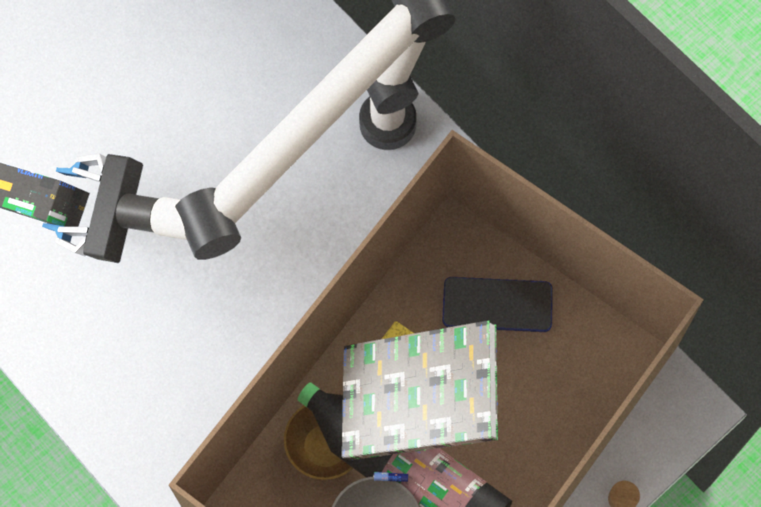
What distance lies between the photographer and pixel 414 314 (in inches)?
95.83

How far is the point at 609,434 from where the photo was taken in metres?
2.25

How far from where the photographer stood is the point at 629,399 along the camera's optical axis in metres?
2.17

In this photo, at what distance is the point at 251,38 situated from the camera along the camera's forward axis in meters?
2.58

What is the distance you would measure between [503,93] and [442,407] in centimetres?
68.4

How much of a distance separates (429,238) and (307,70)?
323mm

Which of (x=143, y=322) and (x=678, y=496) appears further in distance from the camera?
(x=678, y=496)

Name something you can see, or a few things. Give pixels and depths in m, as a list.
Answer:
- book (420, 391): 2.177 m
- battery (391, 477): 2.207 m

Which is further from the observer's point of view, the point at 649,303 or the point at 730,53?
the point at 730,53

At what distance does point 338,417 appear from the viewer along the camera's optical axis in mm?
2253

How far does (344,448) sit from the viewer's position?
7.265 feet

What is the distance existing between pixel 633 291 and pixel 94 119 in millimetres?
834

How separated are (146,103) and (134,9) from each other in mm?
158

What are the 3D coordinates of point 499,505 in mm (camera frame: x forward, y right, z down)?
(2200, 152, 323)

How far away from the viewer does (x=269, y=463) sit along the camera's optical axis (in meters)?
2.36

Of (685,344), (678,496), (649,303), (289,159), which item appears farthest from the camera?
(678,496)

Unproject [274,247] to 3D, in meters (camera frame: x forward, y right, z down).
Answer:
(2.472, -0.152, -0.009)

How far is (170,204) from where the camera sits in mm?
2186
